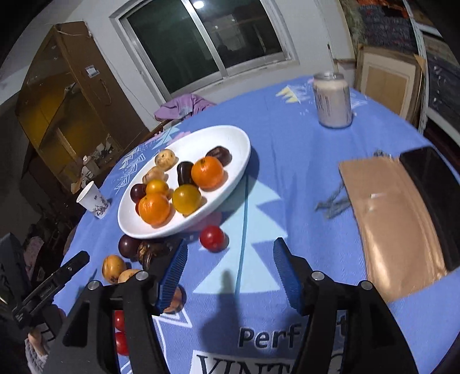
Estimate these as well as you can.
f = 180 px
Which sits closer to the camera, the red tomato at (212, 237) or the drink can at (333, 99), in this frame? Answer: the red tomato
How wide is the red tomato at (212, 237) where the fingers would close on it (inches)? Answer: 1.1 in
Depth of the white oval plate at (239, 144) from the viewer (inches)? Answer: 11.0 in
